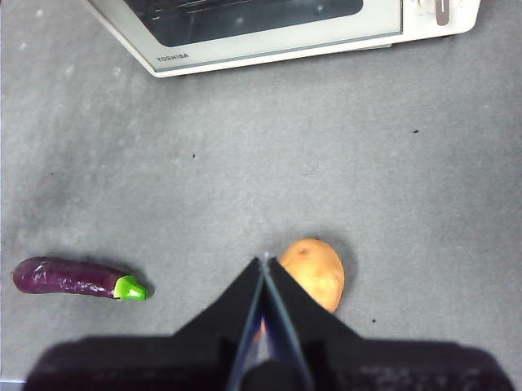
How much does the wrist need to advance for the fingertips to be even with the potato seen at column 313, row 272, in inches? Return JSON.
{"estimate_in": 5.5}
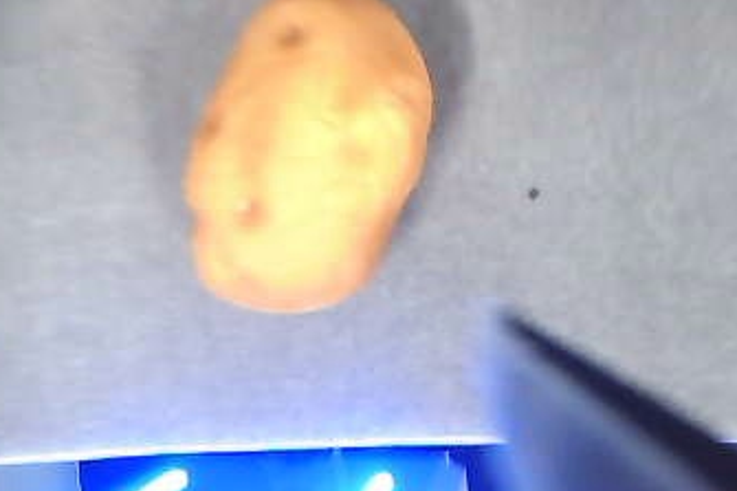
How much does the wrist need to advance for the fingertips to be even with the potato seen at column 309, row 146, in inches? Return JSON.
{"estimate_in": 4.8}
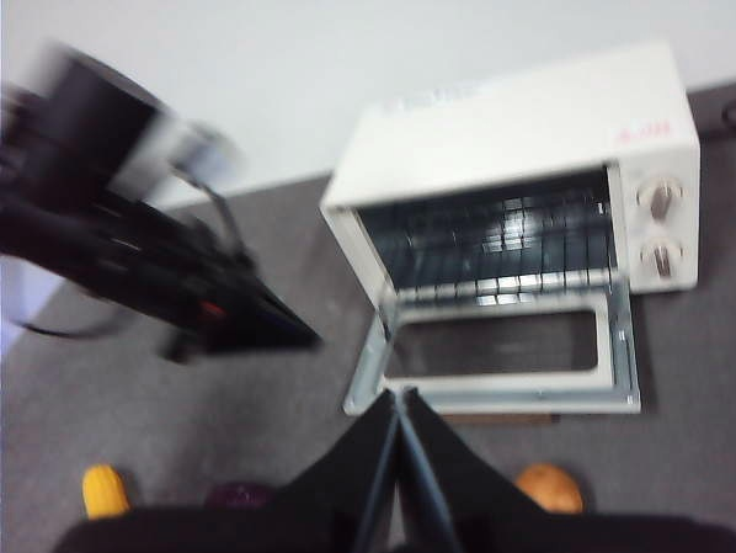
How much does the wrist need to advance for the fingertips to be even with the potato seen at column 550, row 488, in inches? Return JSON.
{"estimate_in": 9.8}
